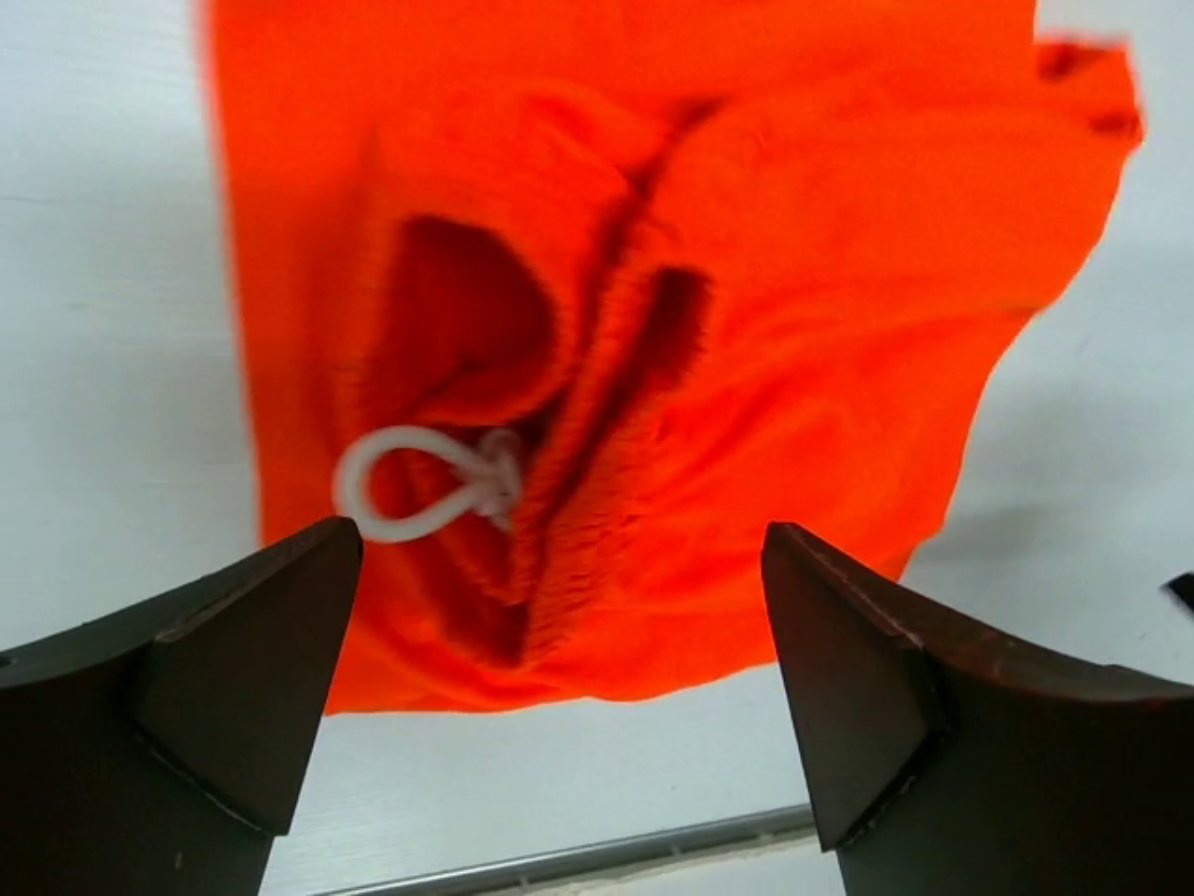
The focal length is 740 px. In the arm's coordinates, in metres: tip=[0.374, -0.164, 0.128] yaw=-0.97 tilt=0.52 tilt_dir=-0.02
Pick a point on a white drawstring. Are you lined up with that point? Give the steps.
White drawstring: pixel (491, 475)
Where the gripper would land: (483, 396)
Error right in the picture: about 0.000 m
Error up in the picture: about -0.024 m
Picture right, in the arm's axes = (cos(yaw), sin(yaw)) = (cos(-0.97), sin(-0.97)) = (0.565, -0.825)
Picture up, in the arm's axes = (-sin(yaw), cos(yaw)) = (0.825, 0.565)
Move = error right * picture right + error up * picture up = 0.000 * (0.565, -0.825) + (-0.024) * (0.825, 0.565) = (-0.020, -0.014) m
New position = tip + move = (0.374, -0.164) + (-0.020, -0.014) = (0.354, -0.178) m
Length of the move = sqrt((-0.020)^2 + (-0.014)^2) = 0.024 m
Lined up (within 0.02 m)? 0.024 >= 0.02, so no
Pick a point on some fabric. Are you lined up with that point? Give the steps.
Fabric: pixel (756, 163)
Where the gripper would land: (483, 396)
Error right in the picture: about 0.094 m
Error up in the picture: about 0.061 m
Picture right, in the arm's axes = (cos(yaw), sin(yaw)) = (cos(-0.97), sin(-0.97)) = (0.565, -0.825)
Picture up, in the arm's axes = (-sin(yaw), cos(yaw)) = (0.825, 0.565)
Move = error right * picture right + error up * picture up = 0.094 * (0.565, -0.825) + 0.061 * (0.825, 0.565) = (0.103, -0.043) m
New position = tip + move = (0.374, -0.164) + (0.103, -0.043) = (0.477, -0.207) m
Length of the move = sqrt(0.103^2 + (-0.043)^2) = 0.112 m
Lined up (within 0.02 m)? 0.112 >= 0.02, so no
